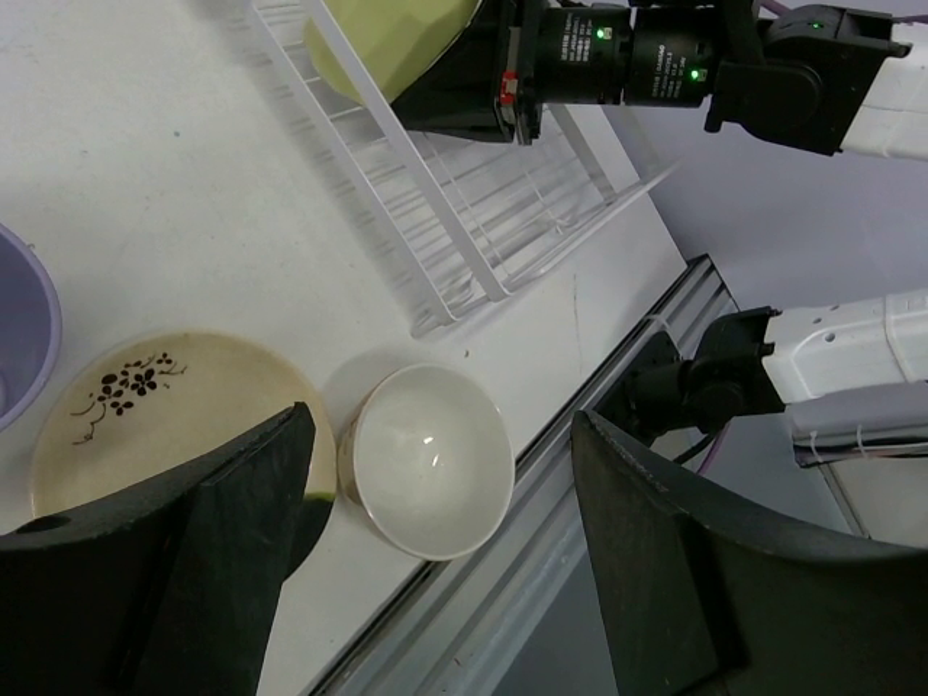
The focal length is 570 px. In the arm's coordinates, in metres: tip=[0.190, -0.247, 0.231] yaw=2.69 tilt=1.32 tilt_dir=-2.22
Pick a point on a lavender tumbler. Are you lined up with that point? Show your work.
Lavender tumbler: pixel (31, 312)
Where the gripper would land if lowered vertically: (208, 494)
Error right in the picture ≈ -0.097 m
Error up in the picture ≈ 0.051 m
Picture right, in the arm's axes = (cos(yaw), sin(yaw)) = (cos(2.69), sin(2.69)) = (-0.900, 0.436)
Picture up, in the arm's axes = (-sin(yaw), cos(yaw)) = (-0.436, -0.900)
Move = error right × picture right + error up × picture up = -0.097 × (-0.900, 0.436) + 0.051 × (-0.436, -0.900) = (0.065, -0.088) m
Goal = tip + move = (0.190, -0.247) + (0.065, -0.088) = (0.255, -0.335) m
Distance to move = √(0.065² + (-0.088)²) = 0.109 m
Lined up (within 0.02 m)? 0.109 ≥ 0.02, so no
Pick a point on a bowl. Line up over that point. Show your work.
Bowl: pixel (427, 463)
Where the gripper would land if lowered vertically: (208, 494)
Error right in the picture ≈ 0.144 m
Error up in the picture ≈ 0.034 m
Picture right, in the arm's axes = (cos(yaw), sin(yaw)) = (cos(2.69), sin(2.69)) = (-0.900, 0.436)
Picture up, in the arm's axes = (-sin(yaw), cos(yaw)) = (-0.436, -0.900)
Move = error right × picture right + error up × picture up = 0.144 × (-0.900, 0.436) + 0.034 × (-0.436, -0.900) = (-0.144, 0.032) m
Goal = tip + move = (0.190, -0.247) + (-0.144, 0.032) = (0.046, -0.215) m
Distance to move = √((-0.144)² + 0.032²) = 0.148 m
Already lined up (within 0.02 m)? 0.148 ≥ 0.02, so no
